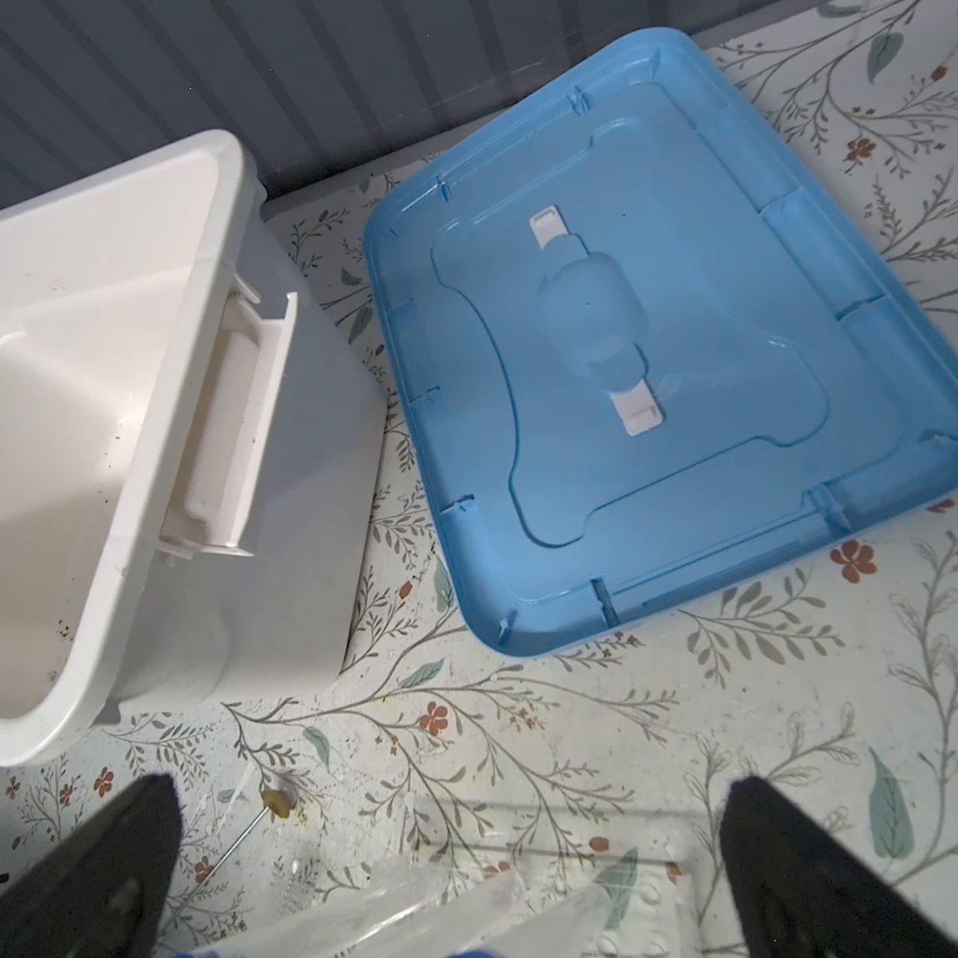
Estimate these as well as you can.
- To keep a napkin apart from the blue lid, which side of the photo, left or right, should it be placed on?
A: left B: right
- A
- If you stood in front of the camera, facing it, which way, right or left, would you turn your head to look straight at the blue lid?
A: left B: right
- A
